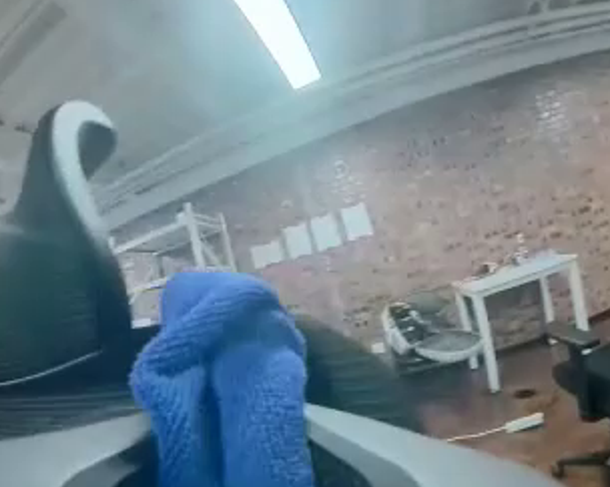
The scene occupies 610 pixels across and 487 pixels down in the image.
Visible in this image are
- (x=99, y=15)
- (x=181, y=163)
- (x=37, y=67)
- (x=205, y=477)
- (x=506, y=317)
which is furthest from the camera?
(x=181, y=163)

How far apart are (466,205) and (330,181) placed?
46.42 inches

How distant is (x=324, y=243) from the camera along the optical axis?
2.699 metres

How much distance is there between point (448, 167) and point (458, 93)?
707mm

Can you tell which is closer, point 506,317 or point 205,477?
point 205,477

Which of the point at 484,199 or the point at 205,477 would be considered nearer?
the point at 205,477

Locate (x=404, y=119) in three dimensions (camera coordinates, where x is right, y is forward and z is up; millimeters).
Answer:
(898, 2591, 1095)

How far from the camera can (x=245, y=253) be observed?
9.397ft

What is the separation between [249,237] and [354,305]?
1.155 metres

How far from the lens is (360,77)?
7.694 ft

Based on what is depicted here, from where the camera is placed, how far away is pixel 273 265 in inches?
109.86

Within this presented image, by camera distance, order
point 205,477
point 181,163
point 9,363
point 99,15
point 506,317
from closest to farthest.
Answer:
point 205,477, point 9,363, point 99,15, point 506,317, point 181,163

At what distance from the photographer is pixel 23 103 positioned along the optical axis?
1632 millimetres

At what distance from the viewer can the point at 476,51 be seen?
2181 mm

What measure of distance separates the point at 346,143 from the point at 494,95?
1.423 meters

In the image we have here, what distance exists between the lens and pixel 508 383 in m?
1.826

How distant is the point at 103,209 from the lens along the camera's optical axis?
3.124 metres

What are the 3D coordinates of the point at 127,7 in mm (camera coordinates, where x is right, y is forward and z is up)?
(-968, 1308, 1403)

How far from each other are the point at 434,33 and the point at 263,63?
1.529 metres

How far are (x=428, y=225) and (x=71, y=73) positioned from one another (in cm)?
303.9

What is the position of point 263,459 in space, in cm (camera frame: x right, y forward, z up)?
(-0.9, 7.1, -5.9)

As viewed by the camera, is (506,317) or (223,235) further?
(223,235)

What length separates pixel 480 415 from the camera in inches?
63.09
